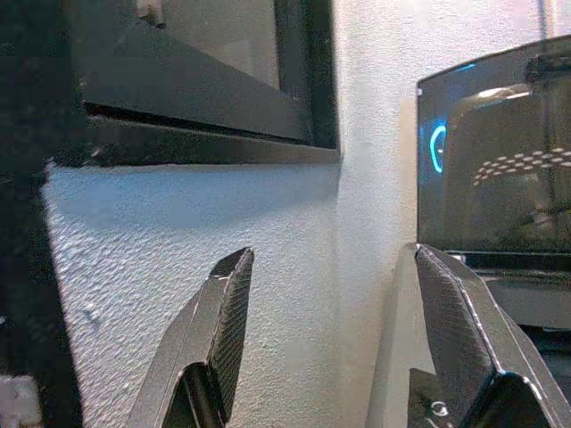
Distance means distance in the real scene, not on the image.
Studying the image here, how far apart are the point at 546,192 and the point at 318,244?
337 mm

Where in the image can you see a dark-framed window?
(224, 72)

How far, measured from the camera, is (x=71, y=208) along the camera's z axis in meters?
0.192

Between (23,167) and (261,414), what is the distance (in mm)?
344

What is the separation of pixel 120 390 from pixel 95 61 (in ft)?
0.617

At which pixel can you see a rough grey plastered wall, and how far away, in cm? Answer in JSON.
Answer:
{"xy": [268, 251], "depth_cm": 43.7}

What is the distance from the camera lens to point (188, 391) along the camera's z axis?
6.9cm

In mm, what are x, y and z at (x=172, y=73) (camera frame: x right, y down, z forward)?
(-85, -101, 267)

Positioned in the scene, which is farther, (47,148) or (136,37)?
(136,37)

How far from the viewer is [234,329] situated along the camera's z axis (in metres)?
0.086

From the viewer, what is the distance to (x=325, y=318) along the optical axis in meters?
0.630

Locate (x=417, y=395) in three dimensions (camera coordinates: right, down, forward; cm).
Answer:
(10.2, 14.5, 28.4)

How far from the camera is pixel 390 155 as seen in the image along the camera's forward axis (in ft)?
2.280

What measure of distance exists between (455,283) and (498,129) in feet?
1.643

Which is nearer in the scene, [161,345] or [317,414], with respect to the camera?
[161,345]

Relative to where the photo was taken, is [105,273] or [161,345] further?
[105,273]

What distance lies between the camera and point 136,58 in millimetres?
231

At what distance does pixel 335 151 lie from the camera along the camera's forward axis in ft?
2.122

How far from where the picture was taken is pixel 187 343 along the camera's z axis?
7.3cm
